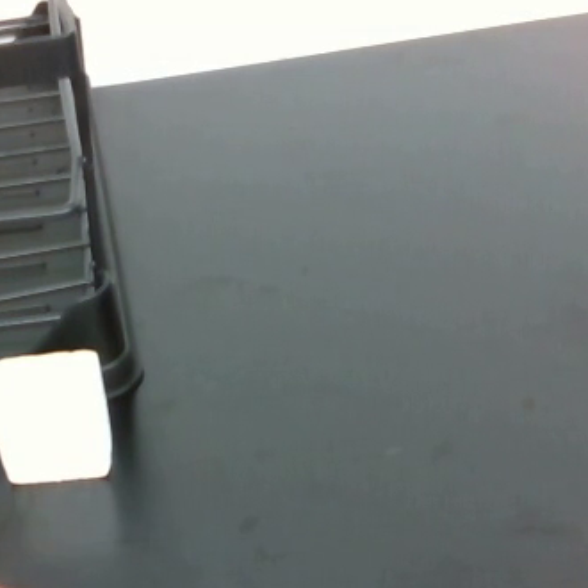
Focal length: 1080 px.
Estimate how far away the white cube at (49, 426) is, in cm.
36.9
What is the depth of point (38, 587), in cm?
33.4
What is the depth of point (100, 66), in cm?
63.6
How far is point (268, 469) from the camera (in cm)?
36.6
